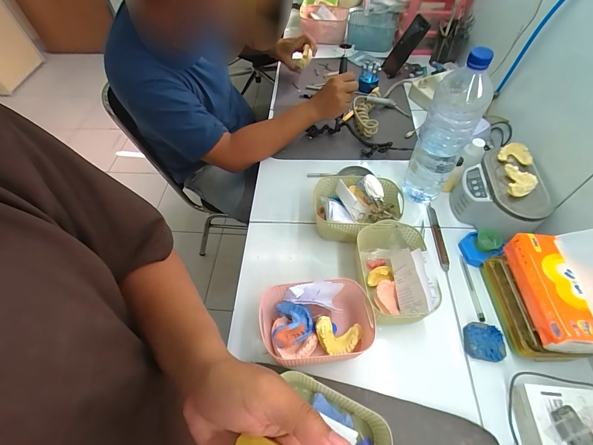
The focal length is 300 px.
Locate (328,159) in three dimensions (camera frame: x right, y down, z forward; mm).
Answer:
(82, -162, 777)

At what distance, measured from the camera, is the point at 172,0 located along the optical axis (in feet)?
2.090

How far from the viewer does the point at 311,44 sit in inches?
33.20

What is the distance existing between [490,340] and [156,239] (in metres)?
0.526

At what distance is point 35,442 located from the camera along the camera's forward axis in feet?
0.583

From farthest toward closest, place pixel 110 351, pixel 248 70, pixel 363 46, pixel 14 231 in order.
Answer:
pixel 248 70
pixel 363 46
pixel 110 351
pixel 14 231

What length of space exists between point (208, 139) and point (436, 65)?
683 millimetres

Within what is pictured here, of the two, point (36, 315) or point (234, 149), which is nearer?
point (36, 315)

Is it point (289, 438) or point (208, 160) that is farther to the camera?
point (208, 160)

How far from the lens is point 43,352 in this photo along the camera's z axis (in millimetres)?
185

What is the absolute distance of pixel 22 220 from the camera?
18.8 centimetres

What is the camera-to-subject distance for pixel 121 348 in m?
0.241

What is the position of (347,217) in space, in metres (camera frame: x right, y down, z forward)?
(0.100, -0.010, 0.593)

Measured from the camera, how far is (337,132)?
808mm

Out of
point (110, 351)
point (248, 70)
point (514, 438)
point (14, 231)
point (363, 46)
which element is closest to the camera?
point (14, 231)

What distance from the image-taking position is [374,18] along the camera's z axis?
0.959 m

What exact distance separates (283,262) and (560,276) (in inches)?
17.88

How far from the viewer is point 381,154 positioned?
74.7 cm

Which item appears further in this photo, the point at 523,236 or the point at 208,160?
the point at 208,160

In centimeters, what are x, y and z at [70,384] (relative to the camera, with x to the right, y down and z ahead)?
(-14.6, 10.5, 19.6)

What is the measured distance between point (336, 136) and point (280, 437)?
0.732 m

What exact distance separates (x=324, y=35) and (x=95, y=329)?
1.198 meters

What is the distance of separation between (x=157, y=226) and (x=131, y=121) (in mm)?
722
